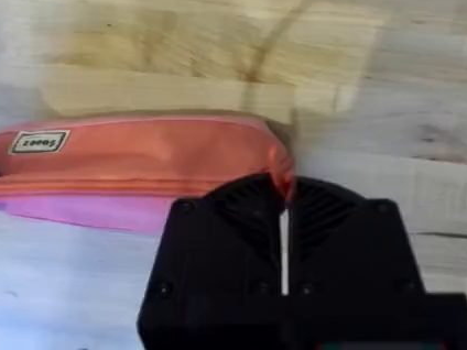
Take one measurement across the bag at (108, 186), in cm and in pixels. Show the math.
Physical span ≈ 8.6 cm
Edge pixels: (107, 116), (110, 228)
Apparent span = √((110 - 107)² + (228 - 116)²) = 112 px
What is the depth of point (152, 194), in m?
0.219
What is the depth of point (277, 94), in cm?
29.8
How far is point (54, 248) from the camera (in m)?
0.350
